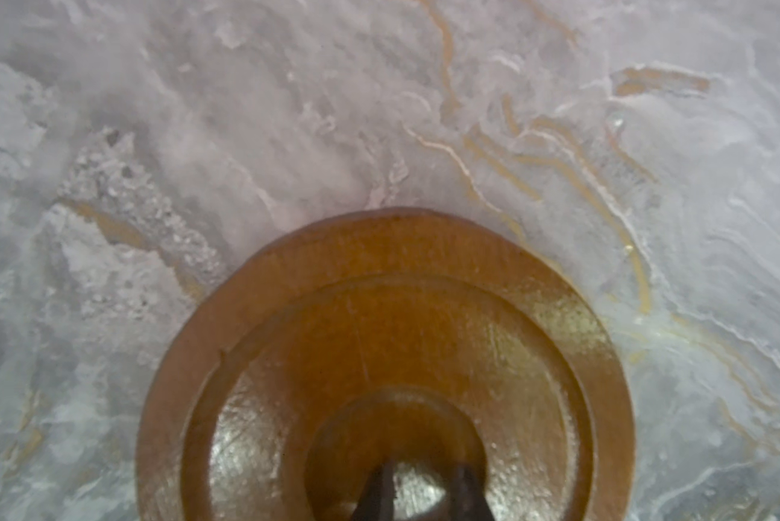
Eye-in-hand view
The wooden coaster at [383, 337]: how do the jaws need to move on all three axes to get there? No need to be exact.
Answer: 1 cm left, 3 cm up, 1 cm forward
